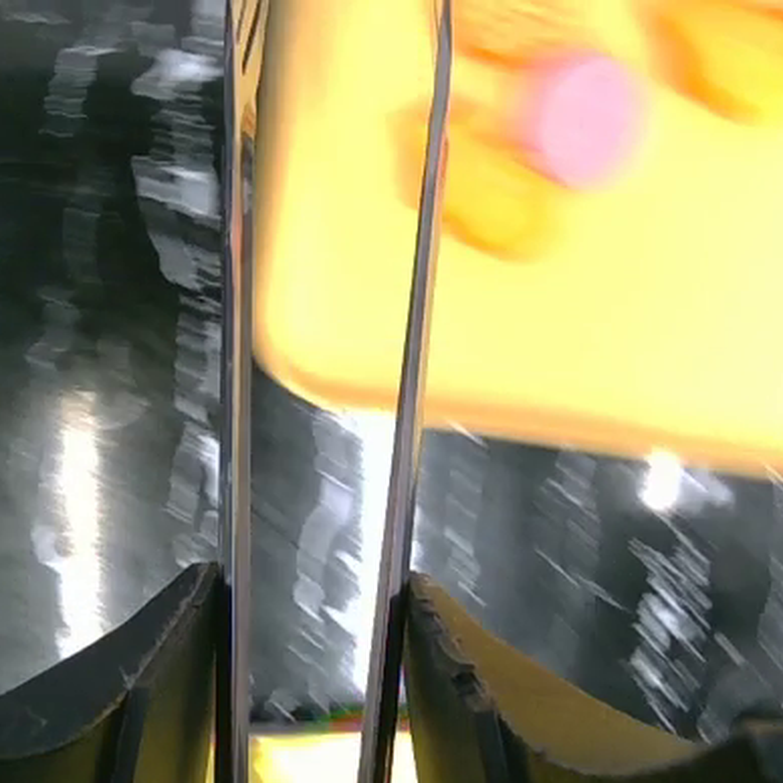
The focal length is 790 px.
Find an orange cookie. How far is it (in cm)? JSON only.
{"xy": [511, 31], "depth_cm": 25.7}
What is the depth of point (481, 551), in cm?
31.0
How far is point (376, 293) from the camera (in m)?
0.281
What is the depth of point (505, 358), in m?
0.291
